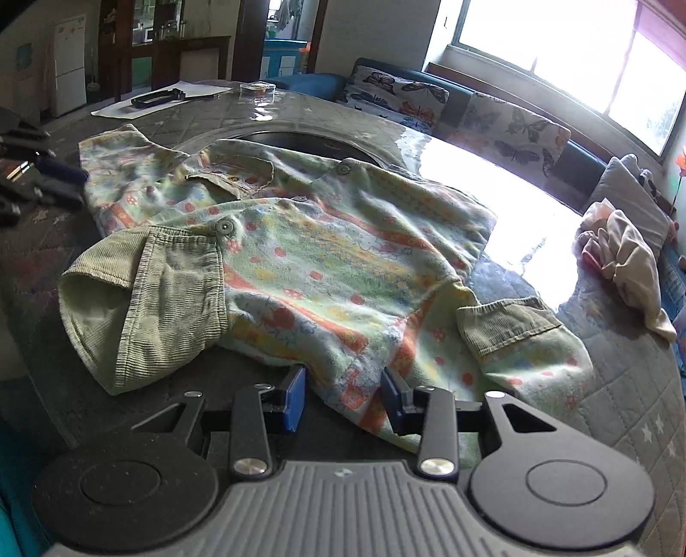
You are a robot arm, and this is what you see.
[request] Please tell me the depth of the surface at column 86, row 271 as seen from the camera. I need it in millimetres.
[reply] about 146 mm
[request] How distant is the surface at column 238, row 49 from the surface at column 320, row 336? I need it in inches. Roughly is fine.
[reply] about 115 in
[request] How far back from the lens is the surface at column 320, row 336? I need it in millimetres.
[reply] about 168 mm
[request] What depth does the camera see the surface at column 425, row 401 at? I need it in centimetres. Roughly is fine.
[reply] about 9 cm
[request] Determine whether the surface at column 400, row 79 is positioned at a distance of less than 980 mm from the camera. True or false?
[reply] false
